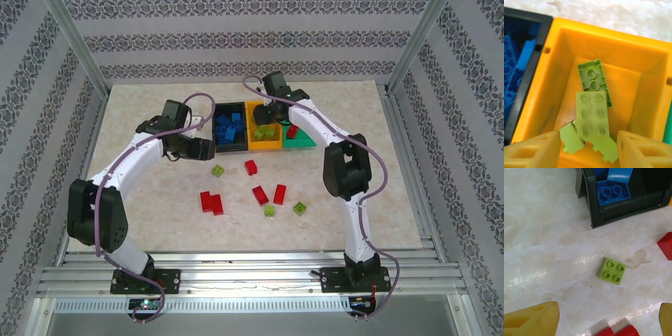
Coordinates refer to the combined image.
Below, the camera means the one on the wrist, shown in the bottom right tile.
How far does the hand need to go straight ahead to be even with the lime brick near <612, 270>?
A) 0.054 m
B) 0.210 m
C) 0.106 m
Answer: C
